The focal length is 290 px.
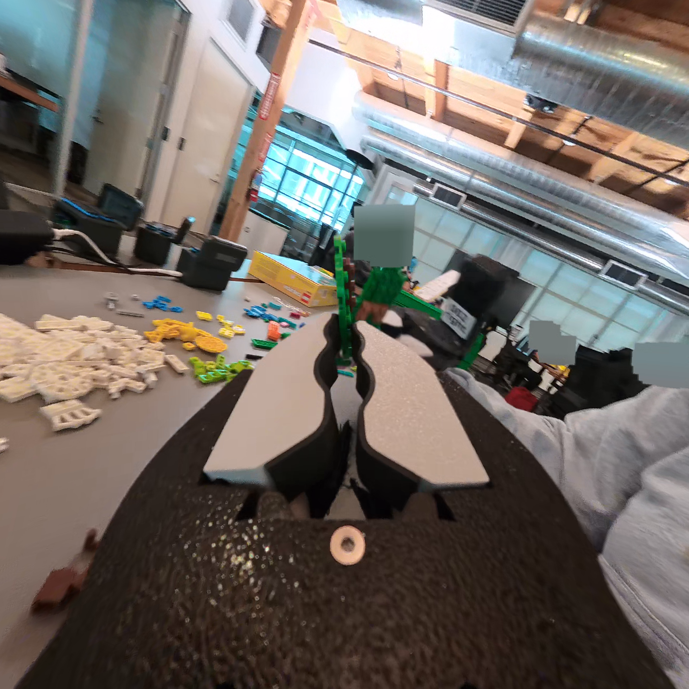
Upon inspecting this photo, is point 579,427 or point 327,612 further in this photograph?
point 579,427

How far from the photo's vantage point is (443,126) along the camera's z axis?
13.963 ft

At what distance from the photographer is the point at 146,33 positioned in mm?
3336

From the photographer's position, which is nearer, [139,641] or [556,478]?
[139,641]

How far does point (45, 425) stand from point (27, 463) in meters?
0.03

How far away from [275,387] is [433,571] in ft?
0.19

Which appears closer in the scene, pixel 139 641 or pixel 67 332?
pixel 139 641

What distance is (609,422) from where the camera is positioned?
0.33 metres

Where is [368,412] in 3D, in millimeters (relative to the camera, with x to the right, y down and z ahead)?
(6, 19, 79)

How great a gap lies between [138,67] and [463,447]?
5.36 metres

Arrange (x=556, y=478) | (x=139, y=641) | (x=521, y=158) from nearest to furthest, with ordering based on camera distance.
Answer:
(x=139, y=641) < (x=556, y=478) < (x=521, y=158)

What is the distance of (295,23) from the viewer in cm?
299.1

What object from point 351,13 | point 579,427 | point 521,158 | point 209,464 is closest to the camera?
point 209,464

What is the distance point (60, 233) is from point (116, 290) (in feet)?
0.27

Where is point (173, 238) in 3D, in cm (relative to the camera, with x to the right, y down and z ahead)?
(-27.7, -17.1, 46.7)

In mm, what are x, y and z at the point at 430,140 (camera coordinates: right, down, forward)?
(1297, -3078, 4361)

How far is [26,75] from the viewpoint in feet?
8.28

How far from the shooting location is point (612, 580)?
22.7 cm

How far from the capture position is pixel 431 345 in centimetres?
28.3

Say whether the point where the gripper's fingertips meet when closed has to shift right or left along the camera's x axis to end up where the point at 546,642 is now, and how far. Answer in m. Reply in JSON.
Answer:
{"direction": "right", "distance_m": 0.027}

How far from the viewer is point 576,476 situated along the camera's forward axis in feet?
1.05

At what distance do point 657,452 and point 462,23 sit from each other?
3.00 m

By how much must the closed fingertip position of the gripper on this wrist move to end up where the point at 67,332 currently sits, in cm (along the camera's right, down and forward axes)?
(-21.5, 0.1, 8.1)

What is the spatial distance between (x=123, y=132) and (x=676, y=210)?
7301 millimetres

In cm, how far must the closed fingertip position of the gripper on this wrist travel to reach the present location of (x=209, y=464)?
9.1

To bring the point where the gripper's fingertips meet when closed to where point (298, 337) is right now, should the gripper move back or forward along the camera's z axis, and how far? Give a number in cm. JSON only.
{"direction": "back", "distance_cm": 3.3}

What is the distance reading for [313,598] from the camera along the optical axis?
4.3 centimetres
